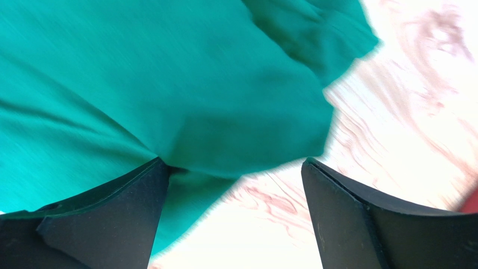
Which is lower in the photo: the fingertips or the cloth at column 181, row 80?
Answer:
In the photo, the fingertips appear lower than the cloth at column 181, row 80.
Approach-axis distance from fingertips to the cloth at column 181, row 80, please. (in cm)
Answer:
The cloth at column 181, row 80: 4.6 cm.
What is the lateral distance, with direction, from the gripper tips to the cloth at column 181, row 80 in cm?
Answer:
Maybe 3.5 cm to the left.
